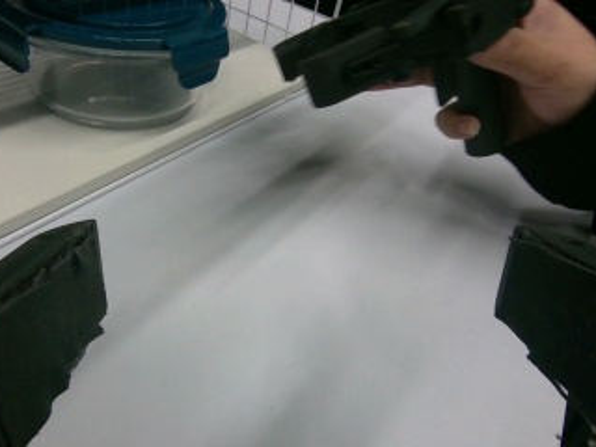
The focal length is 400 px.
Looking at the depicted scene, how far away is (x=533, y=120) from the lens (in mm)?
259

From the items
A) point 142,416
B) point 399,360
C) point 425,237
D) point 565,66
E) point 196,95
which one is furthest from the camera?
point 196,95

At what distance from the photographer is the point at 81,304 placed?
3.01 inches

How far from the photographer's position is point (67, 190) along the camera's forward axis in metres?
0.21

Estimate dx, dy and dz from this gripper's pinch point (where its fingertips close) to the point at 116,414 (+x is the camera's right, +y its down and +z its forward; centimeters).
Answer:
(-7.3, 7.0, 4.2)

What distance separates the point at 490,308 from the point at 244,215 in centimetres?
15.8

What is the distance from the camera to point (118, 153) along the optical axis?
0.805ft

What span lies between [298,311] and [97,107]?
18.0cm

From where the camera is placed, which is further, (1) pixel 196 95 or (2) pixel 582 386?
(1) pixel 196 95

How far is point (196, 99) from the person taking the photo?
0.31 metres

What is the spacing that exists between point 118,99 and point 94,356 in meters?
0.16

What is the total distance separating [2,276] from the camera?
0.199ft

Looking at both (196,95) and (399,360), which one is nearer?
(399,360)

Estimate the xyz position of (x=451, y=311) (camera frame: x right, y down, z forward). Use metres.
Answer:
(0.087, 0.051, 0.240)

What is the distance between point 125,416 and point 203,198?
13.9cm

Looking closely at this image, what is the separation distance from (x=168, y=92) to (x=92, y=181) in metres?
0.08

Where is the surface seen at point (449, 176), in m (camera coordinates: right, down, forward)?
(0.126, -0.040, 0.350)

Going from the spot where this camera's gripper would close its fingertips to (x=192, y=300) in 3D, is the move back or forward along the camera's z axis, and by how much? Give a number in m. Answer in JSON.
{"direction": "forward", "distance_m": 0.089}

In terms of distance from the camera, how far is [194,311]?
0.20m

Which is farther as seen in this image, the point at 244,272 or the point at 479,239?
the point at 479,239

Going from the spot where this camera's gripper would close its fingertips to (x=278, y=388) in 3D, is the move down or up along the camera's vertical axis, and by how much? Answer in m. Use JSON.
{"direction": "down", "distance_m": 0.068}

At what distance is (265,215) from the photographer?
0.26 metres

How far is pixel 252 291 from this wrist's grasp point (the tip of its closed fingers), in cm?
10.9

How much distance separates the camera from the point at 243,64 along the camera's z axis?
37.5cm

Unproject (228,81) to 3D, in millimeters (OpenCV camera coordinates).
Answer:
(-61, -124, 345)

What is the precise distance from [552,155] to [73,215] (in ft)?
0.97

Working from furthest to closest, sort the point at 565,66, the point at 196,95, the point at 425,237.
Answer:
the point at 196,95 → the point at 425,237 → the point at 565,66
